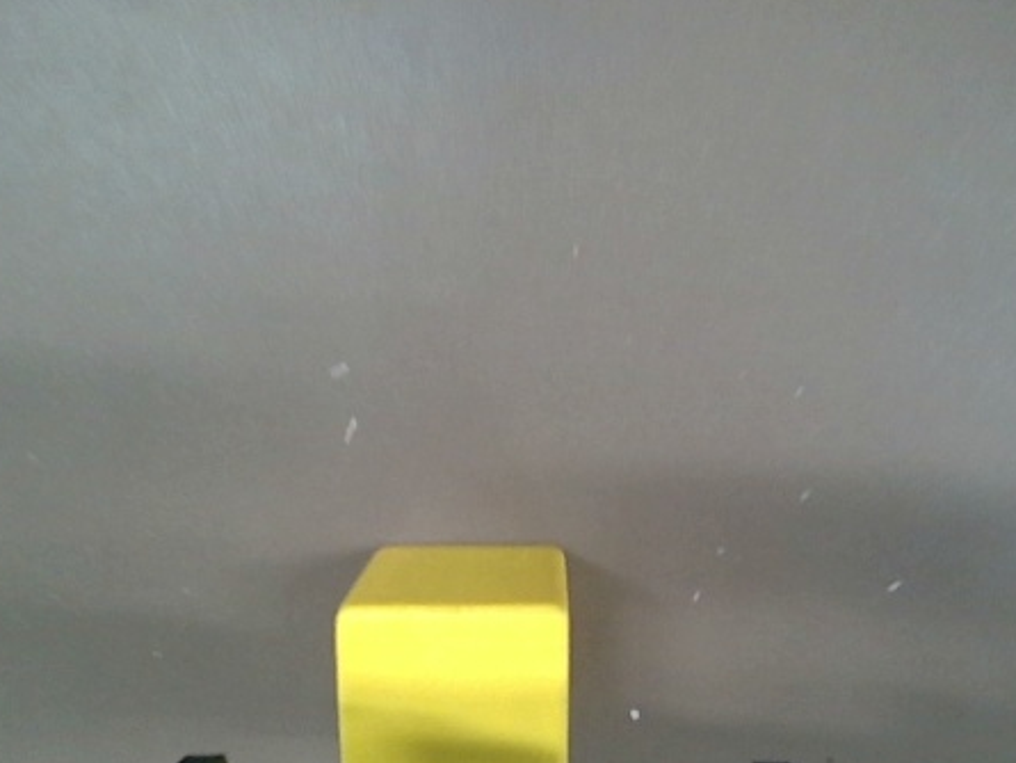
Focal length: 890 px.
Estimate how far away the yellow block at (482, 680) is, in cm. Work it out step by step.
True span: about 4.7 cm
Endpoints: (339, 680), (567, 680)
Span in pixels = 567 - 339 = 228 px
Distance = focal length * true span / span in pixels = 890 * 4.7 / 228 = 18.3 cm
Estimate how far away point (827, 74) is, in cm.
20.9
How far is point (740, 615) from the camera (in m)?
0.233
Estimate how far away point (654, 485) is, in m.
0.228
